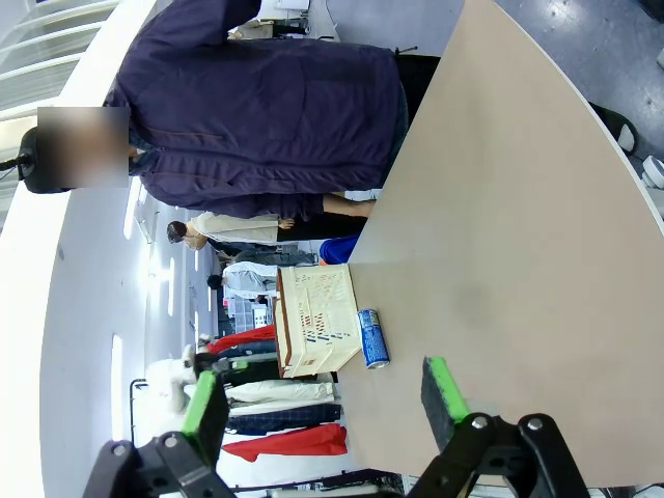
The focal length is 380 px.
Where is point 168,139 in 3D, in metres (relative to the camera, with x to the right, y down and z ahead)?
(-0.349, -0.250, 0.719)

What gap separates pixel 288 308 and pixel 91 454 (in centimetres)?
269.3

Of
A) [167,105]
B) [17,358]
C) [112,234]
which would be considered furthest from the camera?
[112,234]

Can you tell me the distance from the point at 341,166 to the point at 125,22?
4141 millimetres

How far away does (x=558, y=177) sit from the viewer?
1.057ft

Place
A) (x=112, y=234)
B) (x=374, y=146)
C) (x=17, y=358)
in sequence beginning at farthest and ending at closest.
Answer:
(x=112, y=234) → (x=17, y=358) → (x=374, y=146)

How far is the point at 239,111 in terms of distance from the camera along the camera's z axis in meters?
0.704

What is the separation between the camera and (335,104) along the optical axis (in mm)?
726

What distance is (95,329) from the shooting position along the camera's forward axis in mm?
2939

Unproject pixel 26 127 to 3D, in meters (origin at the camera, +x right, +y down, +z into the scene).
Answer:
(-3.051, -1.293, 2.655)

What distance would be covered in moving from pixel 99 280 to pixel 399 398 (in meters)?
3.369

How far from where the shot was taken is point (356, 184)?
86.6 cm

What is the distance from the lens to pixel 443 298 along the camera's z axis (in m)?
0.573

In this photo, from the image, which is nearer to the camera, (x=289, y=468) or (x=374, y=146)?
(x=374, y=146)

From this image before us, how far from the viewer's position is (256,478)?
8.343 ft

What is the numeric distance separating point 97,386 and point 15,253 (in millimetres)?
1410

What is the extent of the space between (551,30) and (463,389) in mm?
1306

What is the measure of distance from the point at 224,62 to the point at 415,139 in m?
0.415

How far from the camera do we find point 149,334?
5.062 m

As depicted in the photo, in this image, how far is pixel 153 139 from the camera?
2.374 feet

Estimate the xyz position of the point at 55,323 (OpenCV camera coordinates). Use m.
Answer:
(-1.983, 0.477, 2.130)

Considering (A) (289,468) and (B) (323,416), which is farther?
(A) (289,468)

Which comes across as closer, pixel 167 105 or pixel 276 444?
pixel 167 105
